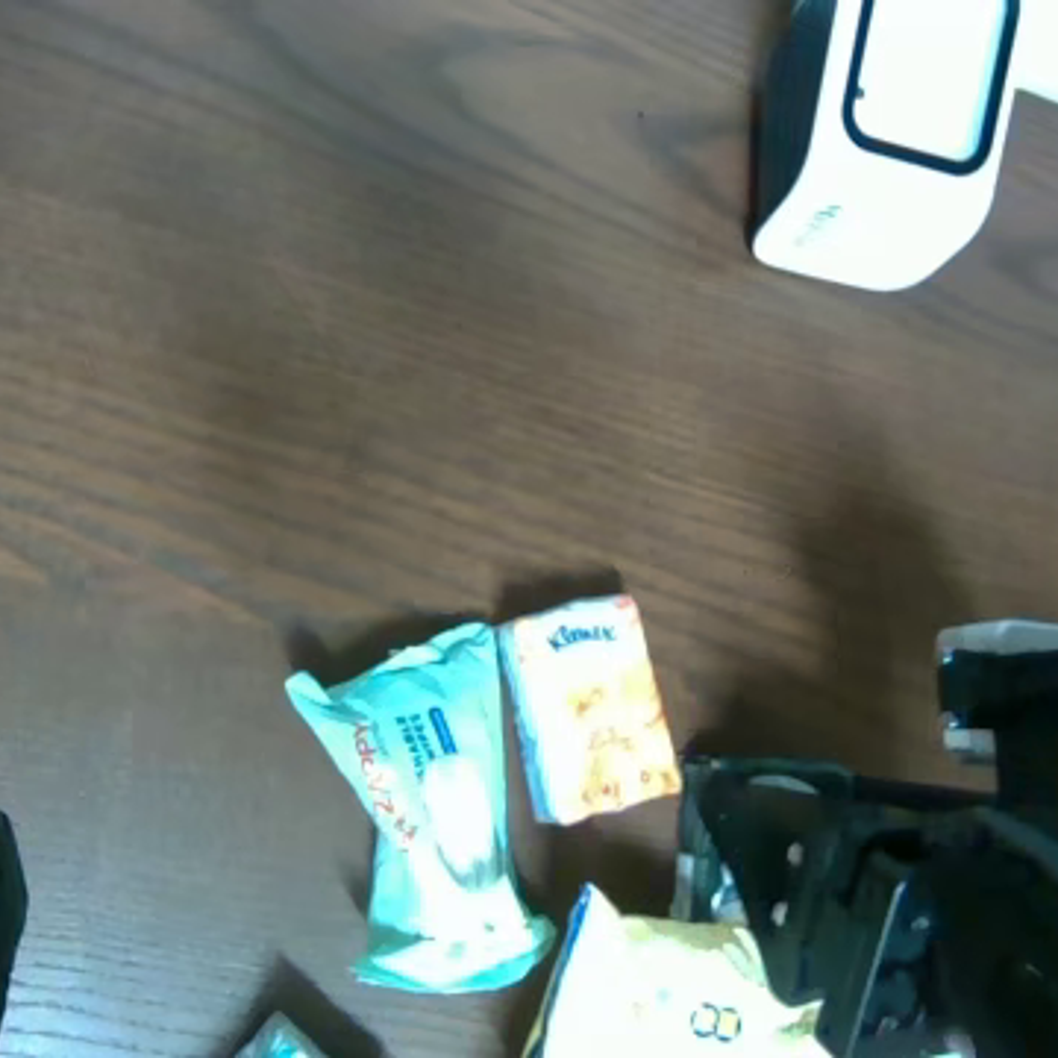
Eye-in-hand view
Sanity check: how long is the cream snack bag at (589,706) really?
0.073 m
